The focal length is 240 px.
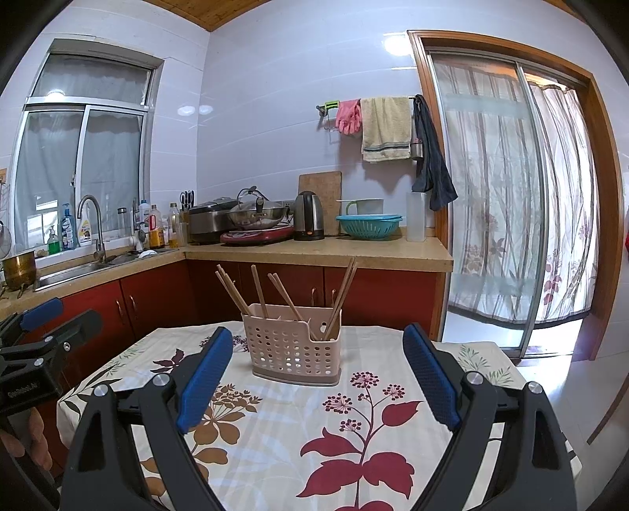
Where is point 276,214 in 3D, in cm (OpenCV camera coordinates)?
(-19.3, -24.2, 112.4)

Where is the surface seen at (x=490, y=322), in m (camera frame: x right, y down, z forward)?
(1.110, 0.363, 1.218)

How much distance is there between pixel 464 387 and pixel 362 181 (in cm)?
125.6

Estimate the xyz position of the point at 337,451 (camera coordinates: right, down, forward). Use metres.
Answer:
(0.030, 0.269, 0.272)

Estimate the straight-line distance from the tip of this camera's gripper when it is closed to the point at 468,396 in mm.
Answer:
85

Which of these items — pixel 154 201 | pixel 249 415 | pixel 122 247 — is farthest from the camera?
pixel 154 201

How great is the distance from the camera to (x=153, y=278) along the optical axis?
34.71 inches

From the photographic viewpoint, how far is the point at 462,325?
131.2 cm

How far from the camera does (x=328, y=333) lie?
1.428ft

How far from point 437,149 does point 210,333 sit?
1.19 m

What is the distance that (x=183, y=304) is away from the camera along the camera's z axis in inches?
41.12

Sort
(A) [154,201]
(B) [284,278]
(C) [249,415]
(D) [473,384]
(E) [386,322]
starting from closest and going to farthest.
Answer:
1. (D) [473,384]
2. (C) [249,415]
3. (E) [386,322]
4. (B) [284,278]
5. (A) [154,201]

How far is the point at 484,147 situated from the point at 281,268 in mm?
1347

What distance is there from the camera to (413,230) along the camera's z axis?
95.2 cm

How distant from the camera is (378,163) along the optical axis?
3.780 ft

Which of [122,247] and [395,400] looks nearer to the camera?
[395,400]

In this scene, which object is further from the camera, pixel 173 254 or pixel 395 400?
pixel 173 254

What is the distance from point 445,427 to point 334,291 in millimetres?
555

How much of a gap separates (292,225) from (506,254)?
4.158ft

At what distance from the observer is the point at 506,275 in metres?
1.13

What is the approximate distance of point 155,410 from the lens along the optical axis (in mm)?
54

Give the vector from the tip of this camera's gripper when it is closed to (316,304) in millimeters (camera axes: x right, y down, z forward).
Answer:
(-4, 100, 697)

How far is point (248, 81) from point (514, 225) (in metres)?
2.01

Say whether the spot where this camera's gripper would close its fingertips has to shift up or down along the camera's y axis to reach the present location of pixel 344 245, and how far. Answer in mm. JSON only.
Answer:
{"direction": "up", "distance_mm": 113}

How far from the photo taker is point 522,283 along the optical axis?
1077mm

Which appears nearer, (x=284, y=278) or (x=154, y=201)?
(x=284, y=278)

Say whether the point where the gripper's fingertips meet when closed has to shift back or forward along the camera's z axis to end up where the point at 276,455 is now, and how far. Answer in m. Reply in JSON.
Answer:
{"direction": "forward", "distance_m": 0.136}
